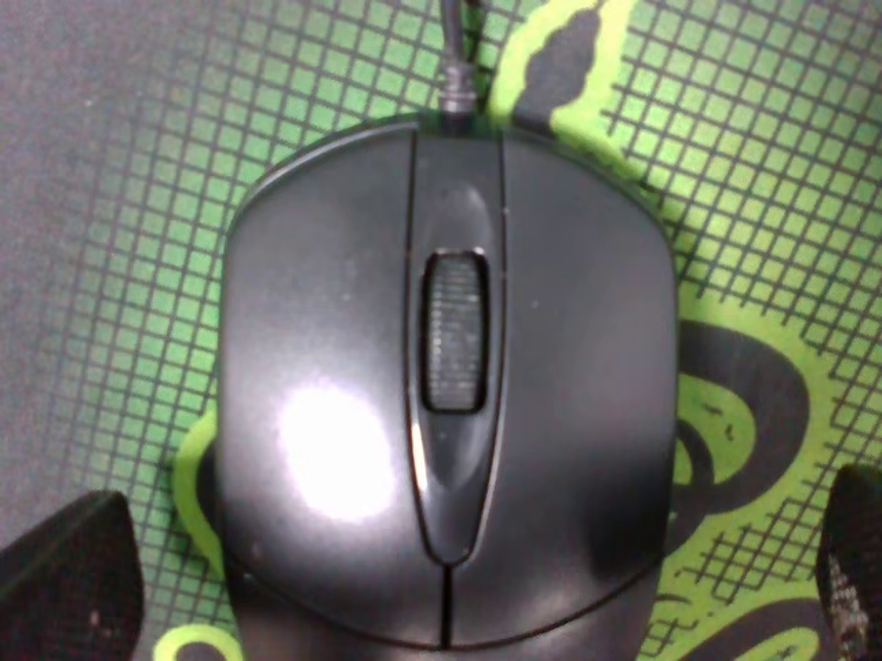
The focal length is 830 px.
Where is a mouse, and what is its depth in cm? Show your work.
Location: (448, 361)
Edge pixels: (218, 386), (675, 386)
Size in the image = 675 - 218 = 457 px
Real size ≈ 5.7 cm
Distance = focal length × real size / size in the image = 830 × 5.7 / 457 = 10.4 cm
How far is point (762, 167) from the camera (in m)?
0.12
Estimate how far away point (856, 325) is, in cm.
12.7
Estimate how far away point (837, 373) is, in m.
0.13
